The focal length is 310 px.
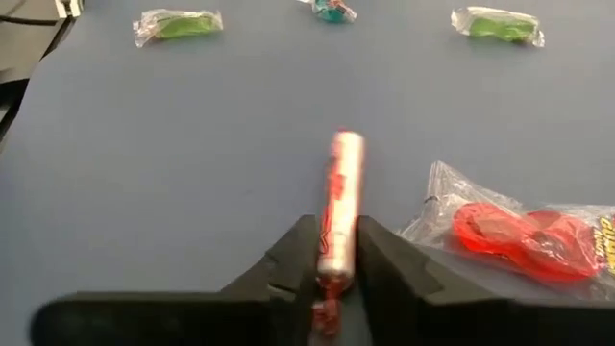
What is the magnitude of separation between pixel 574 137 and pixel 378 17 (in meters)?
0.175

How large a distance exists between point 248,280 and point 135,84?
6.67 inches

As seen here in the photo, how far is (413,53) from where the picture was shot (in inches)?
8.22

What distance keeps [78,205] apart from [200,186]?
0.046 meters

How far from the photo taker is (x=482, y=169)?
0.129 meters

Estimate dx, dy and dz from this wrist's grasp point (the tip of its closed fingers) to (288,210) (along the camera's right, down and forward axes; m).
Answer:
(-0.018, -0.005, 0.006)

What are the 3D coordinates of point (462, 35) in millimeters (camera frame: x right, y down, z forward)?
(114, -104, 231)

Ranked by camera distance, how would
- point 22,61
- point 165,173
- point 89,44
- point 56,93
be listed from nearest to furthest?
point 165,173 < point 56,93 < point 22,61 < point 89,44

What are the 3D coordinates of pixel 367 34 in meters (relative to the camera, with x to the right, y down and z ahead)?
(0.043, -0.106, 0.234)

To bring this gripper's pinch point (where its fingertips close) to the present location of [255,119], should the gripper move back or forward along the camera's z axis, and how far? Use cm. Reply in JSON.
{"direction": "forward", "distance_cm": 4.7}

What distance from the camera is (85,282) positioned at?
96 mm

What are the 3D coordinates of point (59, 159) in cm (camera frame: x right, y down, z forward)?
(-11.2, -0.7, 13.7)

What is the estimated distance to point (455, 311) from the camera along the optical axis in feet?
0.158

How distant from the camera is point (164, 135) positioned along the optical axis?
0.485 ft

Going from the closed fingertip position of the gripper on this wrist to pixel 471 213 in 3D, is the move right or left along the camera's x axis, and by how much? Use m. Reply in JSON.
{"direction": "right", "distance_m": 0.045}

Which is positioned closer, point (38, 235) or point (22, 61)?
point (38, 235)

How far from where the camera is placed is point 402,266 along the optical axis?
7.0 centimetres

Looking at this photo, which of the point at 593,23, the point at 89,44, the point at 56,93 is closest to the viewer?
the point at 56,93

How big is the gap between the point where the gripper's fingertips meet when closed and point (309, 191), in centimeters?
2.0

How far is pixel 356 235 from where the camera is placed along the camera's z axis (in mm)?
101

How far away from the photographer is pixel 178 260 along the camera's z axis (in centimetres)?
10.0

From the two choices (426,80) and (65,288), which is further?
(426,80)

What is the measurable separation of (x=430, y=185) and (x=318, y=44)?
14.5 centimetres

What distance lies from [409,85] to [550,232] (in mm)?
109

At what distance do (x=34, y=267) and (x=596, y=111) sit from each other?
25.1 cm

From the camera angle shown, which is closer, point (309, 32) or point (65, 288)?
point (65, 288)

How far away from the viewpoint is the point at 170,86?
18.1cm
